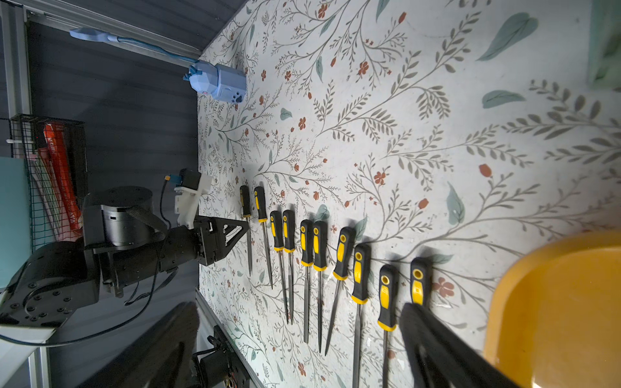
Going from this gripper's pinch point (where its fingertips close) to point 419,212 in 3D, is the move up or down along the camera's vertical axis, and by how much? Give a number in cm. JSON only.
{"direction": "up", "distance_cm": 3.1}

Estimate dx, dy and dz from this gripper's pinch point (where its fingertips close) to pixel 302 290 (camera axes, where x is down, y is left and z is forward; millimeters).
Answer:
(95, -1, 241)

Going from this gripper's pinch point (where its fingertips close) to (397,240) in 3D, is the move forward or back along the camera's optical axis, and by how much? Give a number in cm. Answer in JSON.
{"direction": "forward", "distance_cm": 12.3}

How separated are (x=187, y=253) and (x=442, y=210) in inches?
14.01

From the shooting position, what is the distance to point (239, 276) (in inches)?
19.87

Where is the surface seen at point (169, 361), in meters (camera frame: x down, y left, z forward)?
(0.058, 0.048, 0.079)

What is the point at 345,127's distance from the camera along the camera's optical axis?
0.866 feet

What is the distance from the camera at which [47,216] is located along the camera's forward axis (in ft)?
1.406

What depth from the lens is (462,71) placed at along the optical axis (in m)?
0.174

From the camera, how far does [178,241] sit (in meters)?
0.342

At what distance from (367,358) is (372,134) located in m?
0.238

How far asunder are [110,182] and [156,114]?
219 millimetres

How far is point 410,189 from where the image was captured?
207 mm

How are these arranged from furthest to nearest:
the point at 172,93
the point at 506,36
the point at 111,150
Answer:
the point at 172,93 → the point at 111,150 → the point at 506,36

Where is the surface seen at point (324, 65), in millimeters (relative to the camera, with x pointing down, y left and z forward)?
(-154, -31, 288)

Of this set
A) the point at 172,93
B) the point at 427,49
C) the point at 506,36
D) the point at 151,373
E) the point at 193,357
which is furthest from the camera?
the point at 172,93

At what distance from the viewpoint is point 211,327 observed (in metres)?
0.661

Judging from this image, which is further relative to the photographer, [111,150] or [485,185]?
[111,150]

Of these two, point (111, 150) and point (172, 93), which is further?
point (172, 93)

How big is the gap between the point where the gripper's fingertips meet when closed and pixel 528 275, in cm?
11.1

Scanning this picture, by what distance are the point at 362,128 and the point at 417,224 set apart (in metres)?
0.112

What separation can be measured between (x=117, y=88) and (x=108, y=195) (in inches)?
18.90

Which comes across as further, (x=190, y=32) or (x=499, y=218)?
(x=190, y=32)

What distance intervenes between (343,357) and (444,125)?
276 mm

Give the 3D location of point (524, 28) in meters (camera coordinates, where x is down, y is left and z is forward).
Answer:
(-0.102, -0.152, 0.147)

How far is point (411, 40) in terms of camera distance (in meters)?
0.203

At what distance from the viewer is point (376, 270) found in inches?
9.40
